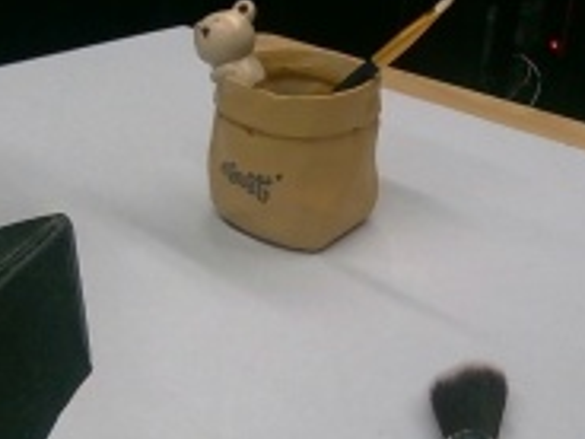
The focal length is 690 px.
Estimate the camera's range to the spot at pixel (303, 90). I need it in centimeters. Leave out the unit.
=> 35.4
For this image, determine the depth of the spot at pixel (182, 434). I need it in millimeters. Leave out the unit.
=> 232
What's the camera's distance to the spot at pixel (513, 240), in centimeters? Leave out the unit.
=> 33.4
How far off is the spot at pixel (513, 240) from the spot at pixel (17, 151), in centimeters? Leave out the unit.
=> 29.2
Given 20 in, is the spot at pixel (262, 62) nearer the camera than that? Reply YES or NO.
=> YES
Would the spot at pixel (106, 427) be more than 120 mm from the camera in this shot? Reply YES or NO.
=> YES
